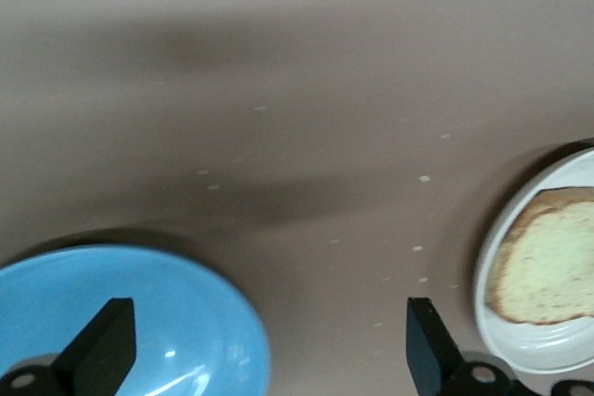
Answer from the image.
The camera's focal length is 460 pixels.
The way the bread slice must go, vertically in the frame, to land at the plate near (563,347) is down.
Best lateral move for the gripper to line up with the bread slice: right.
Direction to move the gripper sideways, toward the plate near (563,347): right.
